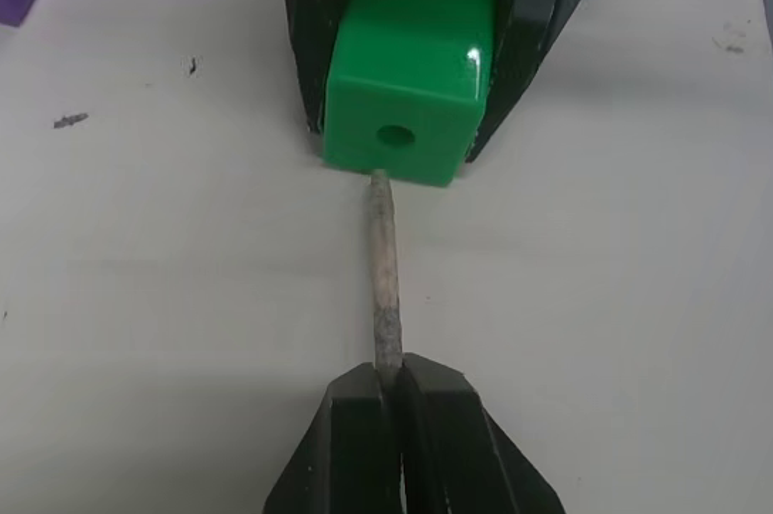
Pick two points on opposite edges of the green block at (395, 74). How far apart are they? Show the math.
Real span ≈ 2.8 cm
Edges: (332, 63), (487, 90)
Span in pixels = √((487 − 332)² + (90 − 63)²) = 157 px
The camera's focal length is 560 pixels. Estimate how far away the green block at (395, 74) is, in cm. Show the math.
Depth = focal length × real span ÷ span in pixels = 560 × 2.8 ÷ 157 = 10.0 cm
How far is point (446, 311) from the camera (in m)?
0.110
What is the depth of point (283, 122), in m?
0.125
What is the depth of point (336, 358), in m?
0.107
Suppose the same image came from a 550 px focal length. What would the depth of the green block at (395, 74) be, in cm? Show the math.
Depth = focal length × real span ÷ span in pixels = 550 × 2.8 ÷ 157 = 9.8 cm
